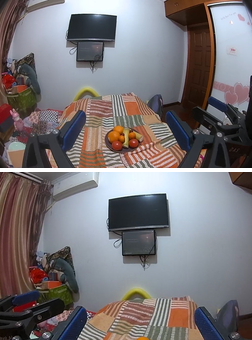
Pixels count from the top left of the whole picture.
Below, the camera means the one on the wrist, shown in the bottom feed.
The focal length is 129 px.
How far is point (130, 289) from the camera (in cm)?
162.5
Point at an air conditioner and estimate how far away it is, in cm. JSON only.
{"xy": [75, 184], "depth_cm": 140.7}
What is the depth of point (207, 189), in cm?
127.7
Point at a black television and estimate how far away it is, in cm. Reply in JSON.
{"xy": [138, 211], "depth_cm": 140.6}
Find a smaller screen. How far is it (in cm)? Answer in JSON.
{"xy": [139, 243], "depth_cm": 144.7}
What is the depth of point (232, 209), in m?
1.253
